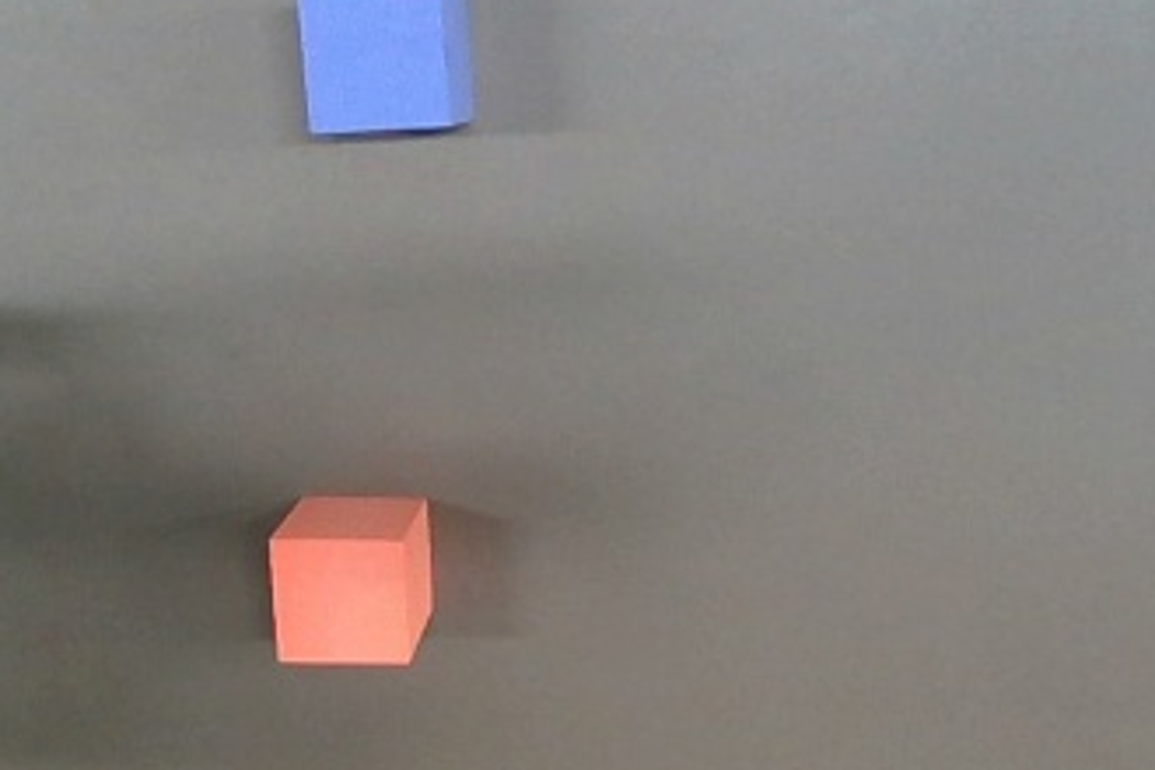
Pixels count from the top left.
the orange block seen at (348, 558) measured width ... 7.2 cm
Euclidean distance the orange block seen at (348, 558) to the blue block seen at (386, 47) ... 22.8 cm
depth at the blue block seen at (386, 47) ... 55.9 cm
